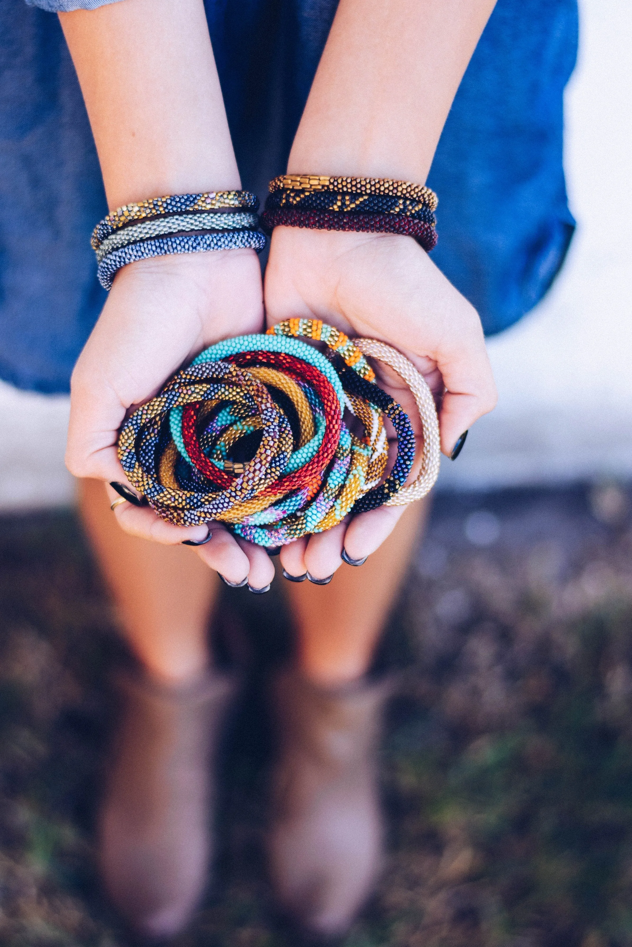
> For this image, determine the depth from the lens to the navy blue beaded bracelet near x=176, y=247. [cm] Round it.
It's 35 cm away.
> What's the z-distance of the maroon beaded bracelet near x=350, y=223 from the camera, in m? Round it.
That's 0.35 m.
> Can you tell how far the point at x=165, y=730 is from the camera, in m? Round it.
Roughly 0.50 m.
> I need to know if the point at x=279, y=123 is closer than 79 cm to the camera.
Yes
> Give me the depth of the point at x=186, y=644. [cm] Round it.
49 cm.
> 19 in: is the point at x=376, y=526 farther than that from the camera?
No
